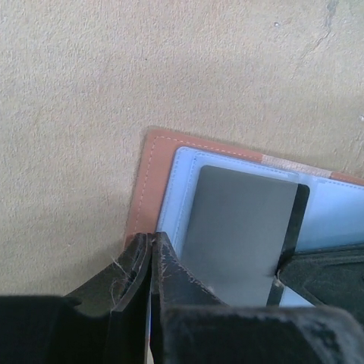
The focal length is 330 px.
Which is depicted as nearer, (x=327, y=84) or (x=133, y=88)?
(x=133, y=88)

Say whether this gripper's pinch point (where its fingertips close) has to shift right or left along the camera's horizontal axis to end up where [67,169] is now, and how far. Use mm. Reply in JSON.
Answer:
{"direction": "left", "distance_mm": 34}

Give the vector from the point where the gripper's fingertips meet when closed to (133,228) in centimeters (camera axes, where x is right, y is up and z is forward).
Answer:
(-0.9, 0.5, 0.4)

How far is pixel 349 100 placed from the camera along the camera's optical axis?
190 millimetres

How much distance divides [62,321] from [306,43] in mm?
180

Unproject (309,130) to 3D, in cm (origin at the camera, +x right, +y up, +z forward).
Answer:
(7.0, 2.8, 18.2)

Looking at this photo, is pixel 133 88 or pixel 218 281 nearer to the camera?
pixel 133 88

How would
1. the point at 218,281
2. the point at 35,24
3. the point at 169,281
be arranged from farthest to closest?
the point at 218,281
the point at 35,24
the point at 169,281

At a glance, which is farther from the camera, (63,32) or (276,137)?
(276,137)

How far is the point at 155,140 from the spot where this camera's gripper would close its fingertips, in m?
0.045

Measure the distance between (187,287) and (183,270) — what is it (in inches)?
0.53

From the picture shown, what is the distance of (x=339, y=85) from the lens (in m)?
0.185

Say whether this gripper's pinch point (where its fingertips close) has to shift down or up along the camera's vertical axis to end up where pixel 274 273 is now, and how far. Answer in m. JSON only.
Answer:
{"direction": "down", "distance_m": 0.024}

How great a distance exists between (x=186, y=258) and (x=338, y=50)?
139 mm

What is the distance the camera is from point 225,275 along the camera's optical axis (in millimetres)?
169

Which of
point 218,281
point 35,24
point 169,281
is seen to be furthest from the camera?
point 218,281

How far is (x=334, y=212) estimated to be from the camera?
19.1 centimetres

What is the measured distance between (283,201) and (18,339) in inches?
6.34

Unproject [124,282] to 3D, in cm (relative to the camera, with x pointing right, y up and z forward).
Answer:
(-1.5, -2.7, 8.5)

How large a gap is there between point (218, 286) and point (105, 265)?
6.0cm

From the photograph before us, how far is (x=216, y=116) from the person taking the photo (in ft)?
0.519

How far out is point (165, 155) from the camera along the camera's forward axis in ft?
0.496

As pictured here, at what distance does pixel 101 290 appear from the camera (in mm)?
79

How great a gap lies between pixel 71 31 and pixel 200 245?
0.110 m

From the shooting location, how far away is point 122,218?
14.9 cm

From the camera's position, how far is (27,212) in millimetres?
132

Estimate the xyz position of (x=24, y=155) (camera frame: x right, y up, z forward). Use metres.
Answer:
(-0.063, 0.010, 0.128)
